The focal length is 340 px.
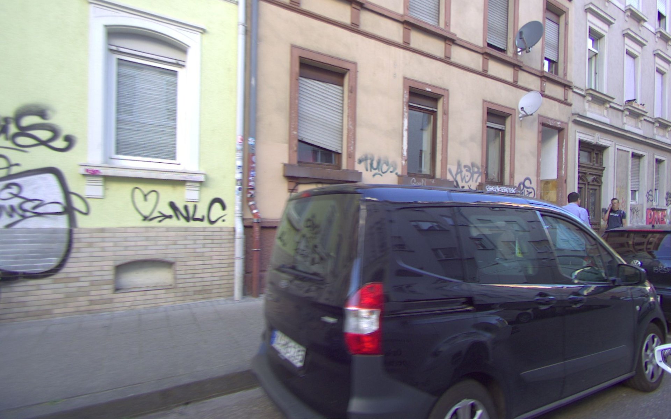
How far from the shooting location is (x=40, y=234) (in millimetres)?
4139

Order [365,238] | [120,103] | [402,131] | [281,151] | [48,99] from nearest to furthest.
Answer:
[365,238], [48,99], [120,103], [281,151], [402,131]

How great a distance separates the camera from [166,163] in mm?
5071

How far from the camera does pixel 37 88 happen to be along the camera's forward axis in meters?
4.14

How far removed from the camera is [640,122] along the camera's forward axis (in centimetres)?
1332

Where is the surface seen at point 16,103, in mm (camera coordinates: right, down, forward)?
(-3783, -1230, 4055)

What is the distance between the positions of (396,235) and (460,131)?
6.99 meters

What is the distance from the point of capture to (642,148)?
13437mm

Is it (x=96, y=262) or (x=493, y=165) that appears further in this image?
(x=493, y=165)

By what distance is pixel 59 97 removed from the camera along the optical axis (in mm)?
4258

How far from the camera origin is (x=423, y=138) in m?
8.22

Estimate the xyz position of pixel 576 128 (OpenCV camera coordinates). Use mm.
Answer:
(7474, -2513, 10769)

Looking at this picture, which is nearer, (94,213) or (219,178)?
(94,213)

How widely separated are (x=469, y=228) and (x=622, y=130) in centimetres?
1377

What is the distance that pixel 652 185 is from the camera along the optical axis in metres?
14.4

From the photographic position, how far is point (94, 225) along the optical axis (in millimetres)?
4422

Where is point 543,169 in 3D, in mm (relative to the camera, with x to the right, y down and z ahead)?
(6419, -1267, 10736)

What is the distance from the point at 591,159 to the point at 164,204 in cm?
1343

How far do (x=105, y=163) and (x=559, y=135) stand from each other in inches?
453

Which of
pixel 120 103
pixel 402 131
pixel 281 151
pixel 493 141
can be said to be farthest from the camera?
pixel 493 141

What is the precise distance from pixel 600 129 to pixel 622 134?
163 cm

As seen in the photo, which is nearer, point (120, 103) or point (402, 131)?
point (120, 103)

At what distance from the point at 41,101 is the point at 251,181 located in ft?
8.83
